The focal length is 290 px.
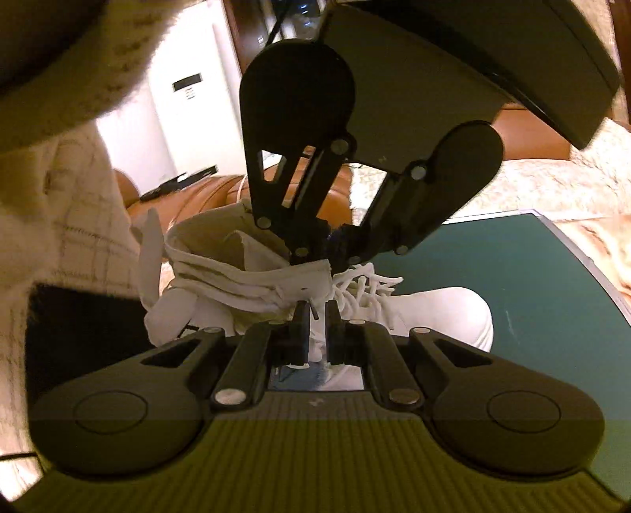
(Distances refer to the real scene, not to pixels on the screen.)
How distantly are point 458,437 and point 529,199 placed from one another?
3.438ft

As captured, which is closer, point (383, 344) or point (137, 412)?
point (137, 412)

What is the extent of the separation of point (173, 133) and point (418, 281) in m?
3.048

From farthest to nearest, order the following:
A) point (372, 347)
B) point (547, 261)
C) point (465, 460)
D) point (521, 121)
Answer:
point (521, 121)
point (547, 261)
point (372, 347)
point (465, 460)

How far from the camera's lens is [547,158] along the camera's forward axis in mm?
1068

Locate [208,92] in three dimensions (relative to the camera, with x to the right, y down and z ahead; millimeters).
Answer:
(-1166, -1611, 2661)

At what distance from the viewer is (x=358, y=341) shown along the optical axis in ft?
0.305

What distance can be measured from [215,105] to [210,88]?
0.216 m

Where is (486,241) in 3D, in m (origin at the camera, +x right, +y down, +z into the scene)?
(0.333, -0.005, 0.511)

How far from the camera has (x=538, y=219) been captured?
0.516 metres

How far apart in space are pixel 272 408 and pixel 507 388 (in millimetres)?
51

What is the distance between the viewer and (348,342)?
0.308 feet

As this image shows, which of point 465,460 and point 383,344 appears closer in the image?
point 465,460

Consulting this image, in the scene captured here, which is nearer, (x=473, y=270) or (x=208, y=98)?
(x=473, y=270)

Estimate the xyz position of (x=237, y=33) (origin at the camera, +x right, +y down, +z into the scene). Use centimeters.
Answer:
(-86.5, -227.5, 247.6)

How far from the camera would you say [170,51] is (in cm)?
234.3

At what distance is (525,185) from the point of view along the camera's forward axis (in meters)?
0.892

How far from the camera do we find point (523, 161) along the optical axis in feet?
3.654

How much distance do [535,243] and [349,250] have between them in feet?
1.604

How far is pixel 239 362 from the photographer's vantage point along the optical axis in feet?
0.223

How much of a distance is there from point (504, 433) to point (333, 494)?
0.108 ft

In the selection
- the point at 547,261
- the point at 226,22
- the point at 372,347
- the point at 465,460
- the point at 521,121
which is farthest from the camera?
the point at 226,22

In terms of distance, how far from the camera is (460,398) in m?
0.049
